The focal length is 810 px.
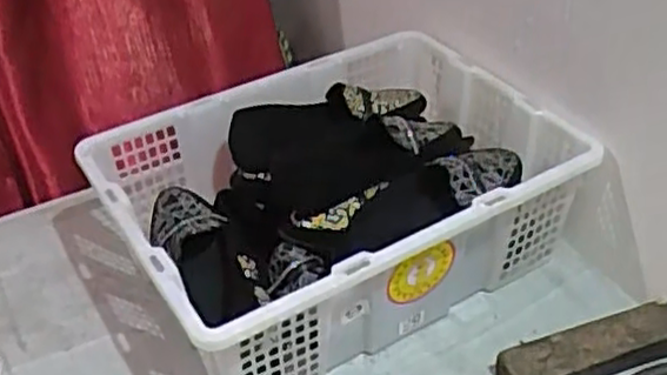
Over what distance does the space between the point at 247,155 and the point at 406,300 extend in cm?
26.2

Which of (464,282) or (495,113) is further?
(495,113)

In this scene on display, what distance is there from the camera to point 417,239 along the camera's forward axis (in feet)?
2.517

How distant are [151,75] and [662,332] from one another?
888mm

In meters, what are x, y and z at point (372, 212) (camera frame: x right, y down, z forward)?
(0.043, 0.028, 0.886)

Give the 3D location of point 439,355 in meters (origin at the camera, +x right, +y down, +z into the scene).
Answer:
(0.114, 0.180, 0.859)

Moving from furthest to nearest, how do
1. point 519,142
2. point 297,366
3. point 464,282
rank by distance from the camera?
point 519,142 > point 464,282 > point 297,366

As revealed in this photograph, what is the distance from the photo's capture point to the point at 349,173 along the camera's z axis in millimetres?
924

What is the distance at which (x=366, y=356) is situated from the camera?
861 mm

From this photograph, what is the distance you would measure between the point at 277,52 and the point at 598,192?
0.685 m

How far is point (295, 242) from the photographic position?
0.902 m

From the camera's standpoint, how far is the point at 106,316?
92.9 centimetres

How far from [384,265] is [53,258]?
46.5 cm

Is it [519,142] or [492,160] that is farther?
[519,142]

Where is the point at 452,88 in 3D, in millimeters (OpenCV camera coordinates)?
(157, -130, 1063)

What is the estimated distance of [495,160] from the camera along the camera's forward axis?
88.3cm

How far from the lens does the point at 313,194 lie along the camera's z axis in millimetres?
940

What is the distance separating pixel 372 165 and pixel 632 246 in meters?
0.303

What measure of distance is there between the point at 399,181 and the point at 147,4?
639 mm

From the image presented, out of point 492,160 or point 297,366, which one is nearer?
point 297,366

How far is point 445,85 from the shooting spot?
106.8 cm

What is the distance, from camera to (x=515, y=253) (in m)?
0.911

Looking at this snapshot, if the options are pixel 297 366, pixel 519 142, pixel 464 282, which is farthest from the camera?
pixel 519 142
